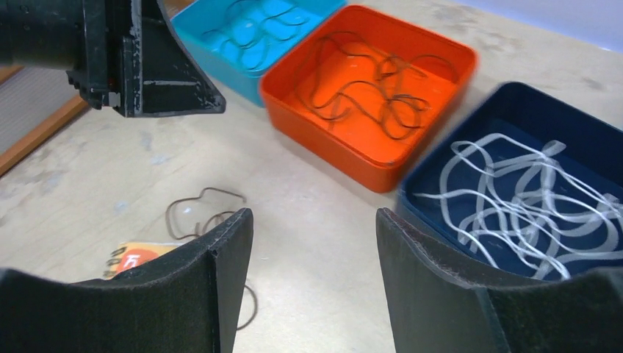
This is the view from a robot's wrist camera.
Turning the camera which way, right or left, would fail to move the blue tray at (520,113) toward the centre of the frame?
left
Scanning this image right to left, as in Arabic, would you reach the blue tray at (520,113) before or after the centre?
before
